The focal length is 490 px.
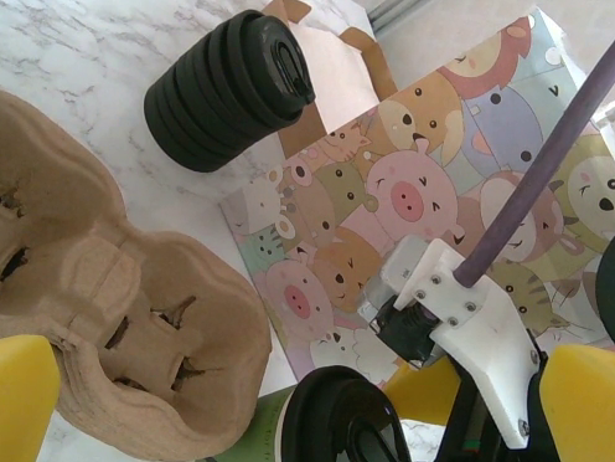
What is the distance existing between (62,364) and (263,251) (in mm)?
199

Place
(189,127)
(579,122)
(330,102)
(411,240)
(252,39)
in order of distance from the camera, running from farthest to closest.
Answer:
(330,102)
(189,127)
(252,39)
(411,240)
(579,122)

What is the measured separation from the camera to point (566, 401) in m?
0.09

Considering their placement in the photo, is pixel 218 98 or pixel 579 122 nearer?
pixel 579 122

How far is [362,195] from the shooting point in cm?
33.0

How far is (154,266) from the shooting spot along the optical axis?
26.8cm

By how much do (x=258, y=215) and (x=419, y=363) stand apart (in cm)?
22.7

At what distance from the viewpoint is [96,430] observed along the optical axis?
218mm

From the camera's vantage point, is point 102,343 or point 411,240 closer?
point 411,240

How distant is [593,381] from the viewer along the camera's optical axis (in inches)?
3.20

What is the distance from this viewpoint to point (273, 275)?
391mm

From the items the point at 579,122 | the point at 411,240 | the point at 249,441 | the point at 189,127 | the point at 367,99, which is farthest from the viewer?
the point at 367,99

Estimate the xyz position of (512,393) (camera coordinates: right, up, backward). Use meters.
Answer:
(0.074, -0.058, -0.177)

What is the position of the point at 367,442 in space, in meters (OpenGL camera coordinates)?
(0.031, -0.109, -0.254)

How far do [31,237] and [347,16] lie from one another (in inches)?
26.07

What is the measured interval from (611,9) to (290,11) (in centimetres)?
46.8

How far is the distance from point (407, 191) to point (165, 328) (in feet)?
0.56

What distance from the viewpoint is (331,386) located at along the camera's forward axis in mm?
257

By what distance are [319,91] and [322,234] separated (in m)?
0.24

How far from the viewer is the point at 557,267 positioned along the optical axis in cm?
27.6

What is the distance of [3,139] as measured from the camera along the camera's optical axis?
22.5 centimetres

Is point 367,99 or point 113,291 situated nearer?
point 113,291

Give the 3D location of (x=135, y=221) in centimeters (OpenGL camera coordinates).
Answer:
(-12.2, 0.7, -34.1)
